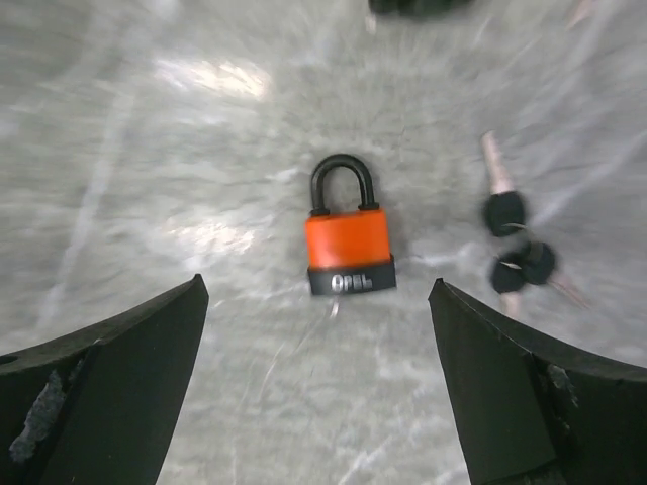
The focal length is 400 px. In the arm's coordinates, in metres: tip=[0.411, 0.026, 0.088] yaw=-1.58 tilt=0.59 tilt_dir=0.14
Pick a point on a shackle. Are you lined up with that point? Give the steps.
Shackle: at (338, 161)
Going straight down, the gripper lands at: (332, 245)
Offset right in the image ≈ 0.002 m
Offset up in the image ≈ 0.041 m
Image right, in the arm's axes = (cos(yaw), sin(yaw)) = (cos(-1.58), sin(-1.58)) = (-0.009, -1.000)
Image up, in the arm's axes = (-sin(yaw), cos(yaw)) = (1.000, -0.009)
Move = offset right · image right + offset up · image up = 0.002 · (-0.009, -1.000) + 0.041 · (1.000, -0.009) = (0.041, -0.002) m
Target = tip + move = (0.411, 0.026) + (0.041, -0.002) = (0.452, 0.024) m
Length of the move = √(0.041² + (-0.002)²) = 0.041 m
Lined up (within 0.02 m)? 0.041 ≥ 0.02, so no
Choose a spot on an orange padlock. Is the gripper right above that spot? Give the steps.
Orange padlock: at (349, 250)
Going straight down, the gripper lands at: (332, 245)
Offset right in the image ≈ 0.008 m
Offset up in the image ≈ -0.002 m
Image right, in the arm's axes = (cos(yaw), sin(yaw)) = (cos(-1.58), sin(-1.58)) = (-0.009, -1.000)
Image up, in the arm's axes = (-sin(yaw), cos(yaw)) = (1.000, -0.009)
Move = offset right · image right + offset up · image up = 0.008 · (-0.009, -1.000) + (-0.002) · (1.000, -0.009) = (-0.002, -0.008) m
Target = tip + move = (0.411, 0.026) + (-0.002, -0.008) = (0.409, 0.018) m
Length of the move = √((-0.002)² + (-0.008)²) = 0.008 m
Lined up (within 0.02 m)? 0.008 < 0.02, so yes
